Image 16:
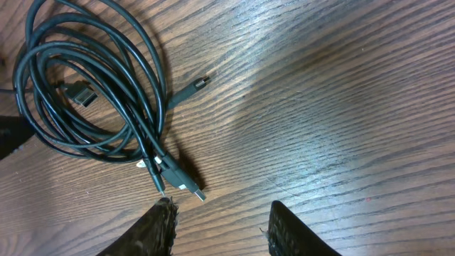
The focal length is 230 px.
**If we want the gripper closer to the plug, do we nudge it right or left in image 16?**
left

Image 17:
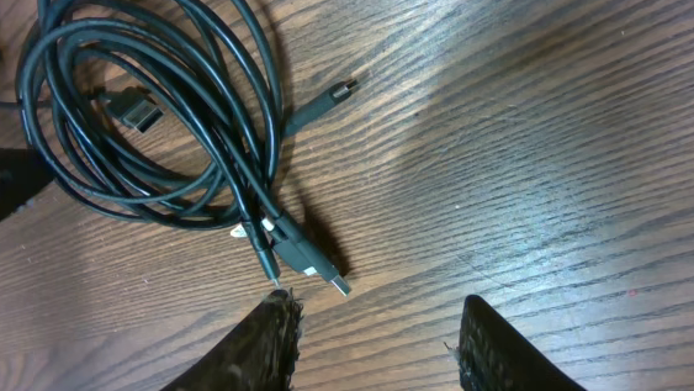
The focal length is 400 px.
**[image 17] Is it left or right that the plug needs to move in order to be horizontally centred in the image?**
right

